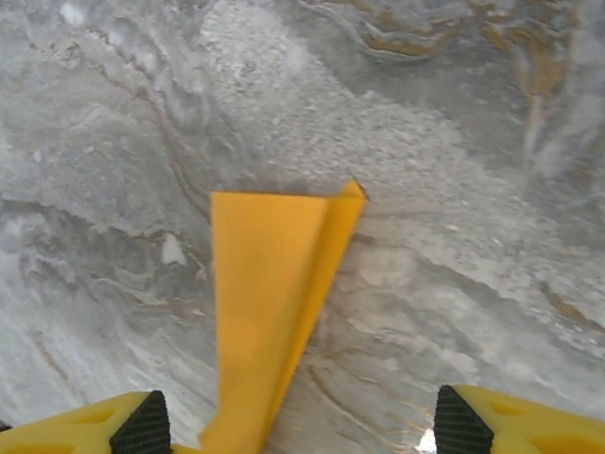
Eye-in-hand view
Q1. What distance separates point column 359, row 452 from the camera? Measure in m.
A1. About 0.197 m from the camera.

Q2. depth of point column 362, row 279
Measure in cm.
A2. Around 18.9 cm.

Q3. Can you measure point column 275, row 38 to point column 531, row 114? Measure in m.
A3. Around 0.111 m.

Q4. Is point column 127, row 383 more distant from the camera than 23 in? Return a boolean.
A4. false

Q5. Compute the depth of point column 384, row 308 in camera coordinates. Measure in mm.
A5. The camera is 183 mm from point column 384, row 308.

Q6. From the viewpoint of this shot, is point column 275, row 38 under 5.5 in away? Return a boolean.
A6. false

